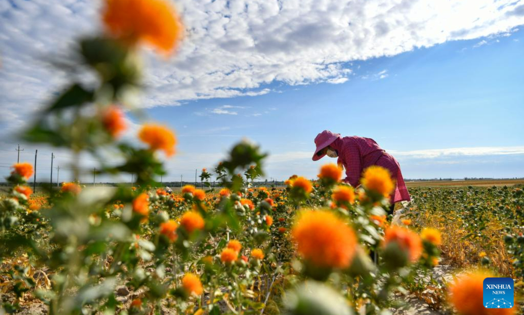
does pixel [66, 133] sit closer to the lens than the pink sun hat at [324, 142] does Yes
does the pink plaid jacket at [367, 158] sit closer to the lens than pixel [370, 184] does No
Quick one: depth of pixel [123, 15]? Maybe 86.9 cm.
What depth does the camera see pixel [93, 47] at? The depth is 84.3 cm.
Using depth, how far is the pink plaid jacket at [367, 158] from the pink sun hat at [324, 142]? Roughly 43.0 cm.
